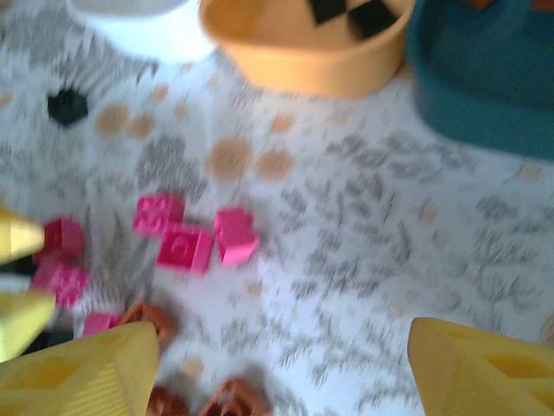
**Question:** Please state how far the orange tray at (262, 54) has to travel left/right, up/down and forward/back, in directions relative to the camera, to get to the dark teal tray at (483, 64). (in centimeters) Count right and down and forward as positive.
**Answer:** 16.2, 0.0, 1.5

**Question:** When the brown-orange lego at (141, 311) is moved to the orange tray at (262, 54), does it go right or left in the photo?
**Answer:** right

**Question:** From the camera's view, to reach the dark teal tray at (483, 64), which way must the pink lego at (160, 210) travel horizontally?
**Answer:** right

**Question:** If the robot picked up the pink lego at (160, 210), which way would it have to carry it in the image to reach the dark teal tray at (483, 64), down or up?
**Answer:** up

**Question:** With respect to the brown-orange lego at (141, 311), does the pink lego at (160, 210) appear down or up in the frame?
**Answer:** up

**Question:** If the gripper travels 22 centimeters the way it's pointing, do its fingertips stop short of the point level with the pink lego at (160, 210)?
**Answer:** No.

